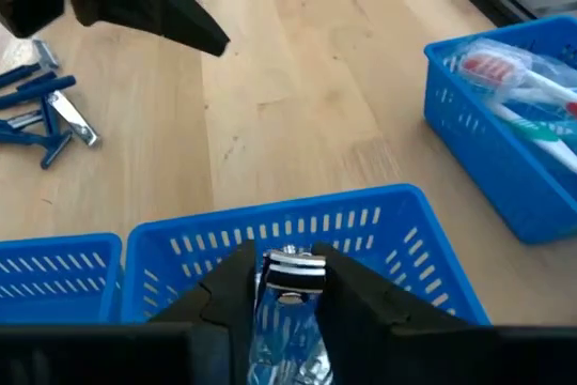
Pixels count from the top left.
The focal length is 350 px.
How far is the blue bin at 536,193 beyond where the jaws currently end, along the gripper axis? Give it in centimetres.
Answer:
Approximately 7.8cm.
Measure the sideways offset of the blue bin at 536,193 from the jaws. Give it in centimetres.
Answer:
14.6cm to the right.
